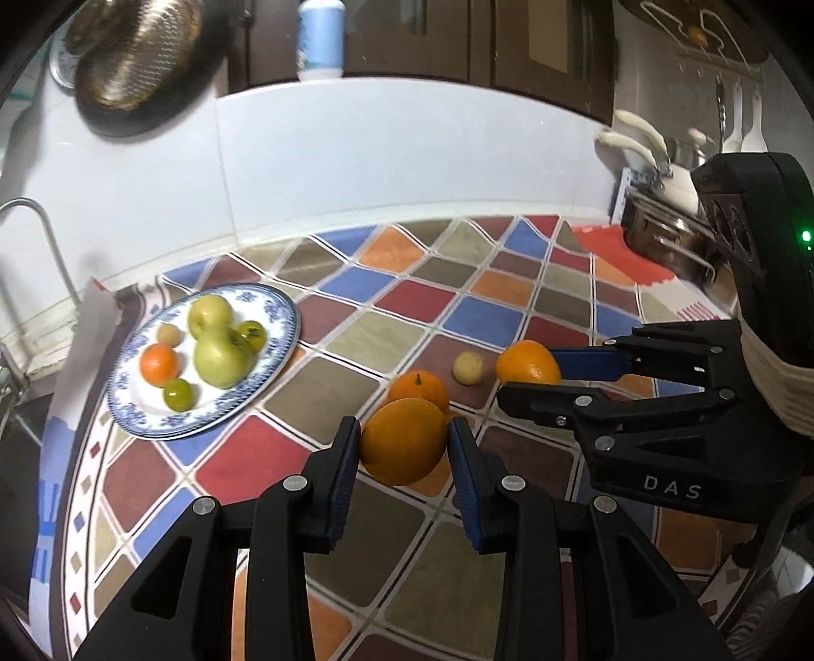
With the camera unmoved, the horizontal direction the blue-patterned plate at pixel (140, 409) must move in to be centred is right.
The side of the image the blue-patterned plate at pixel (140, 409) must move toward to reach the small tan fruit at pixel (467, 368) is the right.
